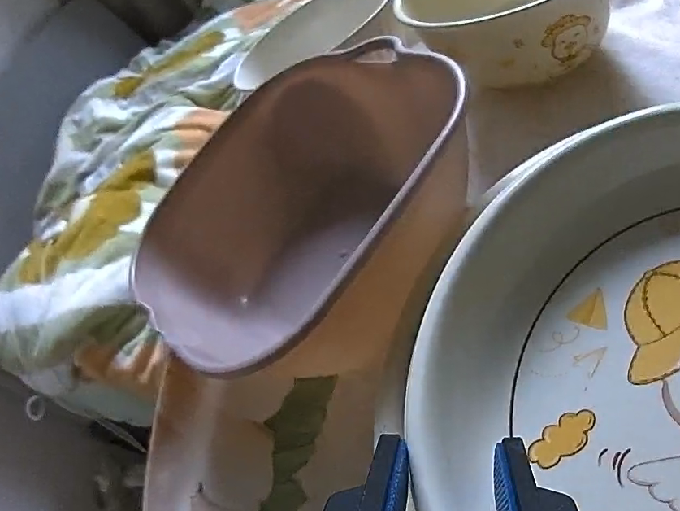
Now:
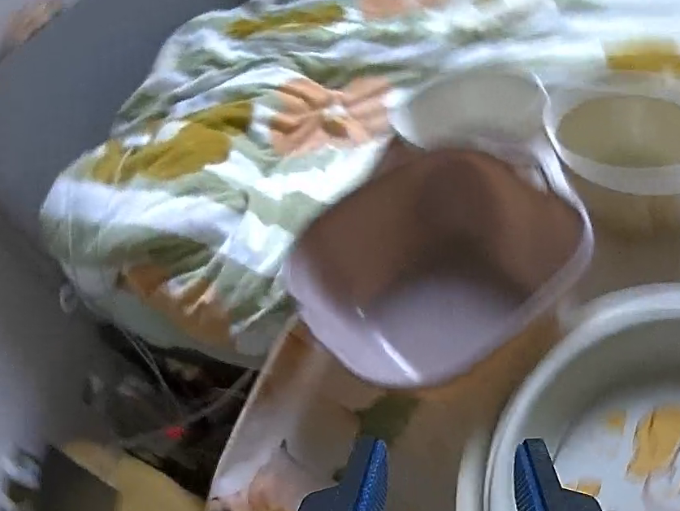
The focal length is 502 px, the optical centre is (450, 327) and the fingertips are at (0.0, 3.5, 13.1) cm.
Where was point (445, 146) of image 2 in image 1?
[281, 72]
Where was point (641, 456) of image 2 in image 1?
[644, 347]
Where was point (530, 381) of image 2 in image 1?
[440, 285]
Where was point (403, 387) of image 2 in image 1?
[271, 356]
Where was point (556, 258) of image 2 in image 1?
[442, 135]
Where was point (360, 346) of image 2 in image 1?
[237, 336]
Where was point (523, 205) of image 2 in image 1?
[383, 94]
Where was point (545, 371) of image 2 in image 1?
[455, 263]
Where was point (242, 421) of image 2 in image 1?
[149, 477]
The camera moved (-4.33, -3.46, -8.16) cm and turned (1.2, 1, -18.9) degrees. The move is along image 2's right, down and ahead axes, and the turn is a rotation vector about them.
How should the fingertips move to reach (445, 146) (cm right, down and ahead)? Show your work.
In image 1: (281, 72)
Lens distortion: too large to triangulate
Depth ≈ 31.9 cm
Right of the camera ≈ -0.4 cm
Down from the camera ≈ -12.1 cm
From the fingertips = (right, down, depth) - fingertips = (-0.4, -12.1, 31.9) - (0.0, 3.5, 13.1) = (-0.4, -15.6, 18.8) cm
Between the fingers? no
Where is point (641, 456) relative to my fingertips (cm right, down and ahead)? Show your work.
In image 1: (644, 347)
Lens distortion: too large to triangulate
Depth ≈ 22.8 cm
Right of the camera ≈ 9.3 cm
Down from the camera ≈ 6.3 cm
From the fingertips = (right, down, depth) - fingertips = (9.3, 6.3, 22.8) - (0.0, 3.5, 13.1) = (9.3, 2.8, 9.7) cm
Between the fingers? no
